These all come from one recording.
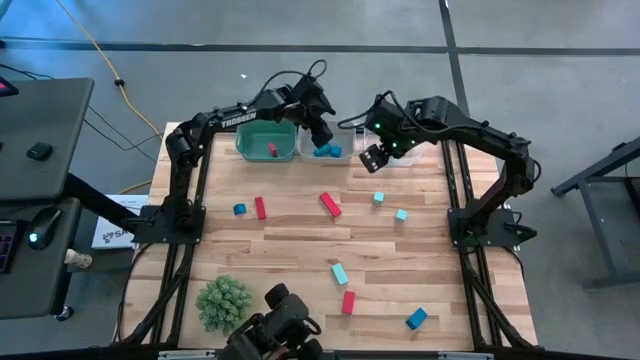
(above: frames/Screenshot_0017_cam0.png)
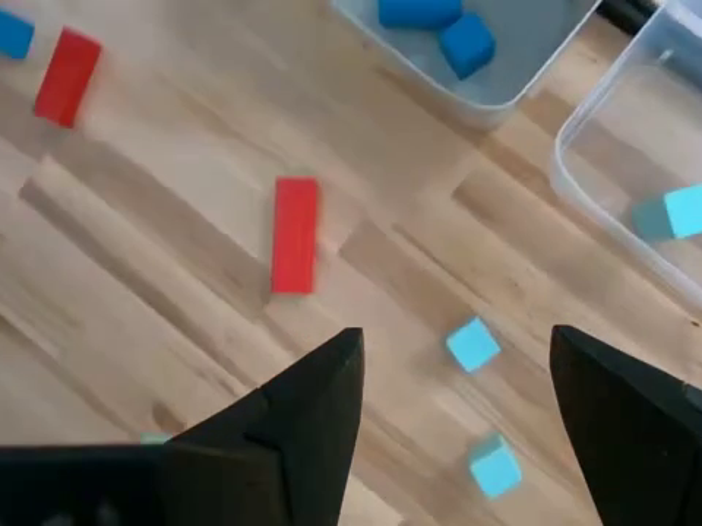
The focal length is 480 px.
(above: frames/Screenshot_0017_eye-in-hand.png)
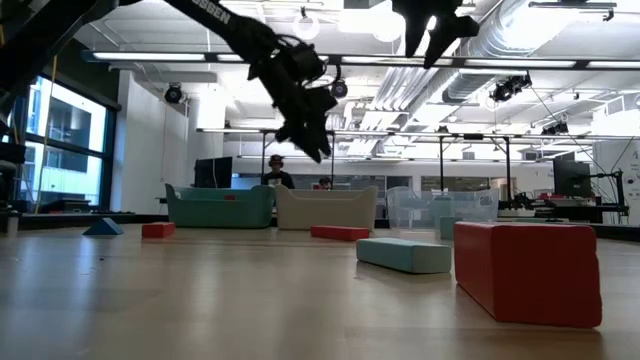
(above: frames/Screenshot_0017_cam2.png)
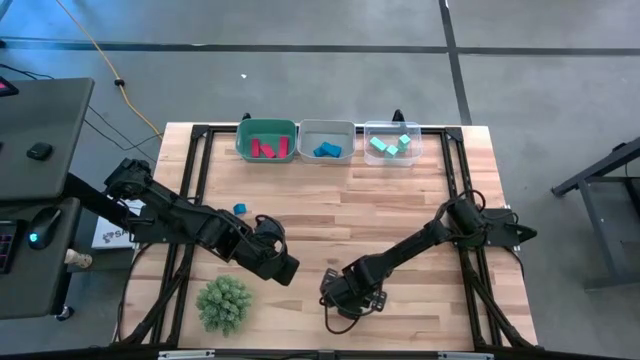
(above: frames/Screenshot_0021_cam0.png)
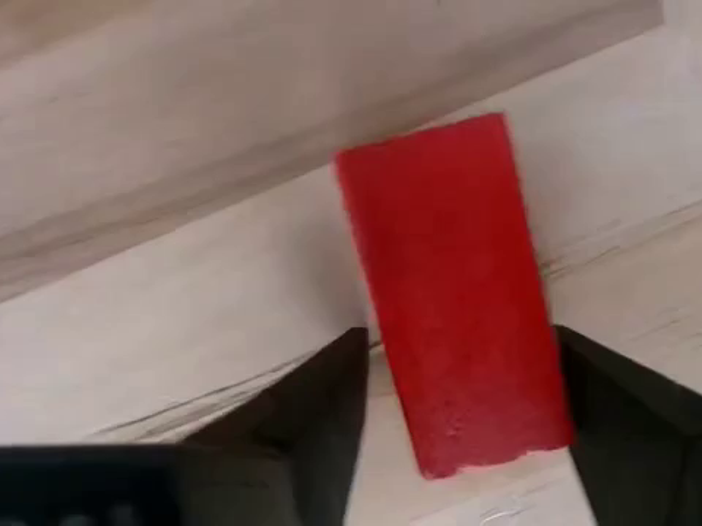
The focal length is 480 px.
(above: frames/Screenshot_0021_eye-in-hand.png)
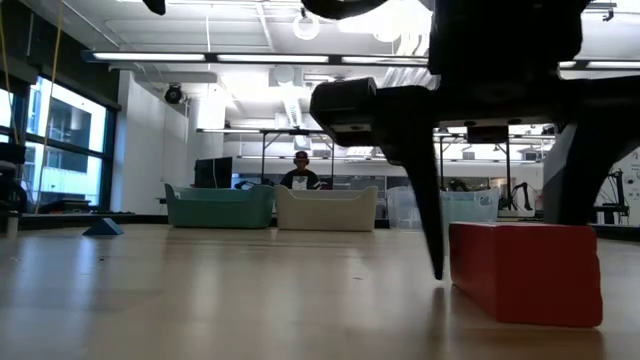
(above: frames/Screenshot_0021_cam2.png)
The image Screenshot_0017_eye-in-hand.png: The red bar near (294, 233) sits 0.375 metres from the camera.
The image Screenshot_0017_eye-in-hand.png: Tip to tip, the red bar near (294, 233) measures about 0.094 metres.
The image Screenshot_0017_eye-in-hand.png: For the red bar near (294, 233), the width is 0.035 metres.
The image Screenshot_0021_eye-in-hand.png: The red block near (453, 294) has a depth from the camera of 0.081 metres.
